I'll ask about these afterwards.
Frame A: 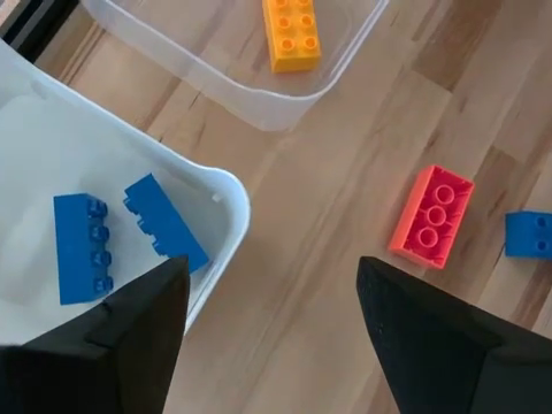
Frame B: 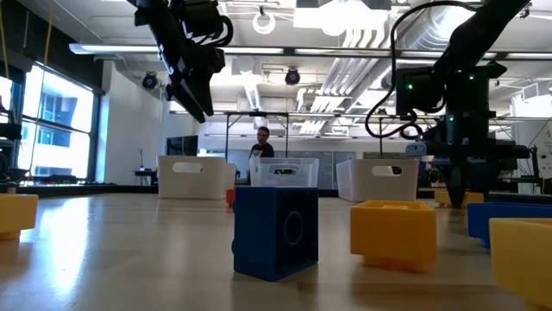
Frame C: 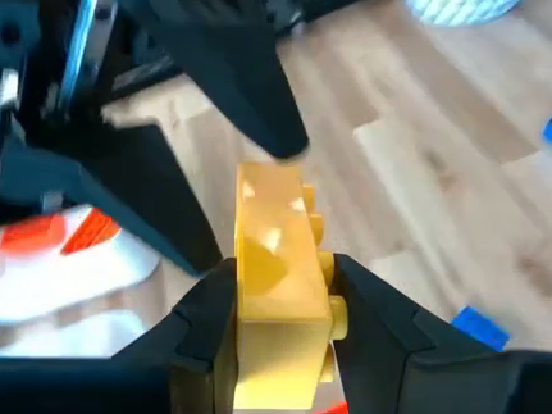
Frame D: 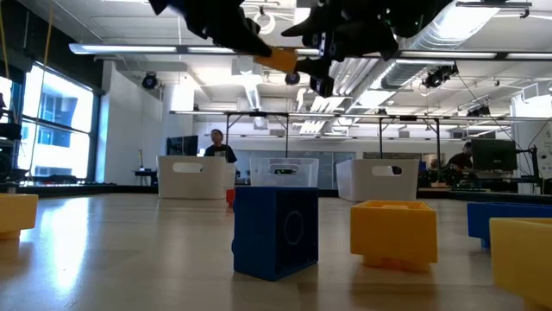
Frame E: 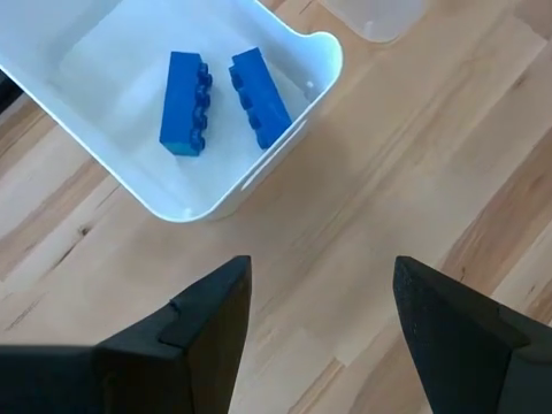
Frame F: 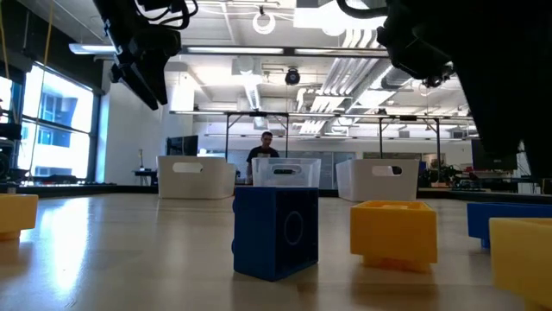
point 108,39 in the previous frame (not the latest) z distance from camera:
29.4 cm.
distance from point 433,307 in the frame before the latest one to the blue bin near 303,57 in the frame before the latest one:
20.5 cm.
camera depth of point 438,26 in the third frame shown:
48.9 cm.
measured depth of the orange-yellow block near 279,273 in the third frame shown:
9.3 cm.
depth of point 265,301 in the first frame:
25.6 cm.
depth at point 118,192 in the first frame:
24.7 cm.
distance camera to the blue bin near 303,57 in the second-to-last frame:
24.6 cm.
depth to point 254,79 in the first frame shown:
27.4 cm.
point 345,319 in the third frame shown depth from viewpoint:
8.7 cm.
